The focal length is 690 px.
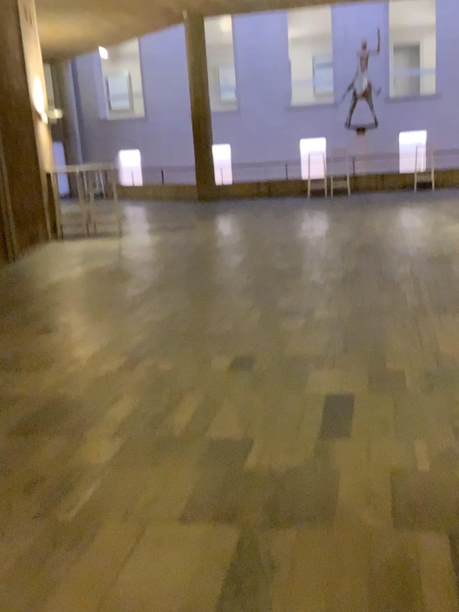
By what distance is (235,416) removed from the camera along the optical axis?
3.49 metres

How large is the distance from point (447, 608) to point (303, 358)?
8.08 feet

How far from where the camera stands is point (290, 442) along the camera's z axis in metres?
3.15

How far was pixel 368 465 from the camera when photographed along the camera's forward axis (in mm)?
2859

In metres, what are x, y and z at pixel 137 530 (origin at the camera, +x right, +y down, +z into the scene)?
(-0.33, 0.81, 2.51)

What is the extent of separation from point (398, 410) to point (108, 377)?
1.78 metres

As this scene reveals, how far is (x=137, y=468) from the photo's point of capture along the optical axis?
3.01 metres

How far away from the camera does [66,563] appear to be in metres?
2.34

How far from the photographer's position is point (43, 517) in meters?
2.66

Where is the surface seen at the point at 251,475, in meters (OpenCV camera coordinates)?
(0.09, 0.70, 2.86)

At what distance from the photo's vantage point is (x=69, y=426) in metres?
3.54

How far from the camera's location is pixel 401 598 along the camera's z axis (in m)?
2.01

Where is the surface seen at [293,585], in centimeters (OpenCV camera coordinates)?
(20, 86, 211)

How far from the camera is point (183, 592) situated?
6.98 feet
